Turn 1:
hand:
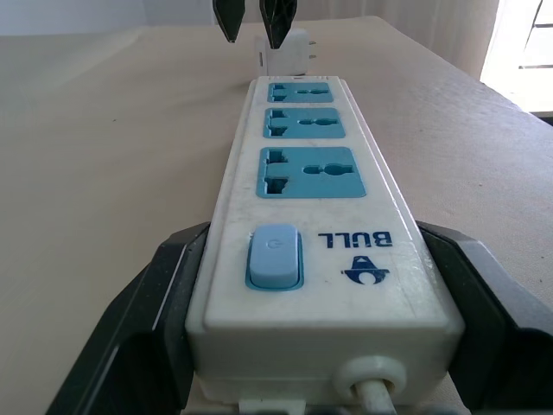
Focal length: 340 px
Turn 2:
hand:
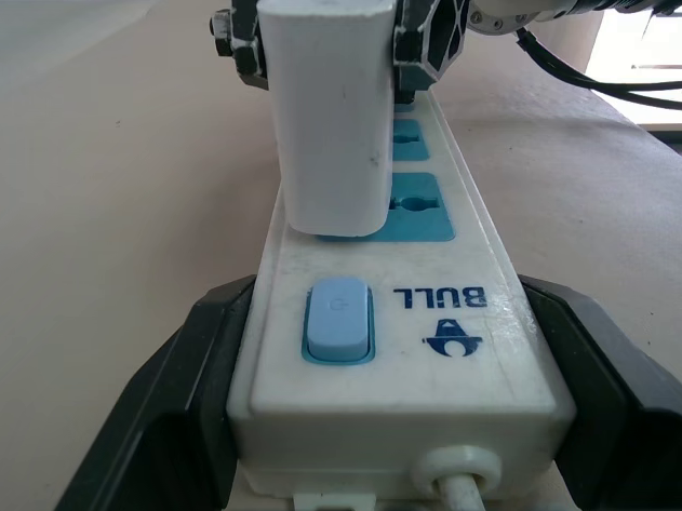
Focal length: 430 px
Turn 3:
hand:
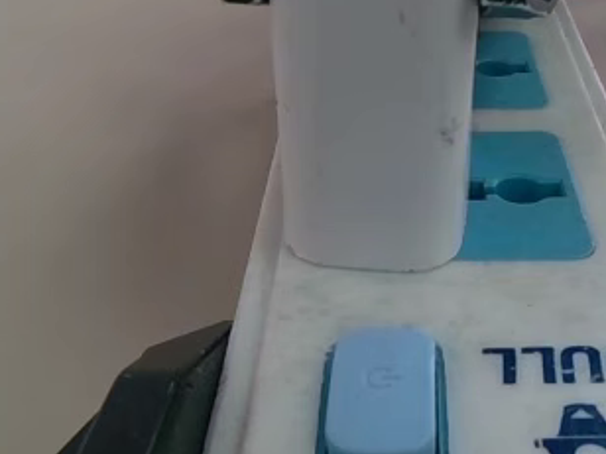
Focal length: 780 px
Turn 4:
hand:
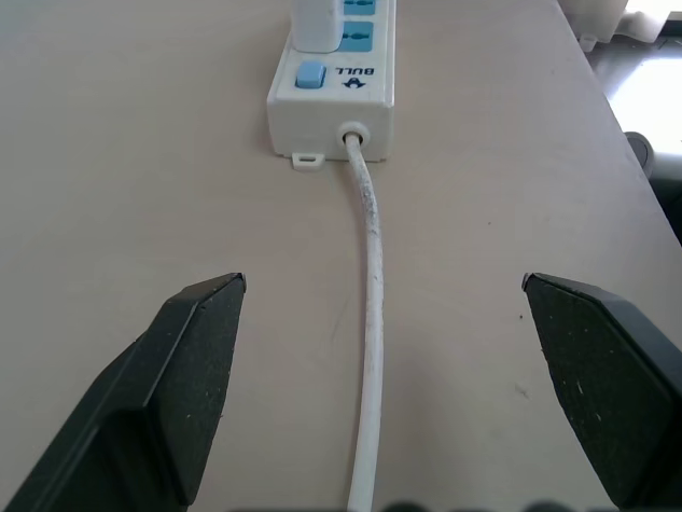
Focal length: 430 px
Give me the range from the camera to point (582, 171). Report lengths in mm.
208 millimeters
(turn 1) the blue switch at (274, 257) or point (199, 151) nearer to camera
The blue switch at (274, 257)
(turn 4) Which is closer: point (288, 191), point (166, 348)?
Point (166, 348)
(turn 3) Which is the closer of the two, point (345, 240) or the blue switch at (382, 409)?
The blue switch at (382, 409)
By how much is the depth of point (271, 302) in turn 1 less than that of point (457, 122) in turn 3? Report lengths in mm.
20 millimeters
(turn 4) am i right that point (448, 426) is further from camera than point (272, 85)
No
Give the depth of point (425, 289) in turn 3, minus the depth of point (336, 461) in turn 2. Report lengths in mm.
22 millimeters
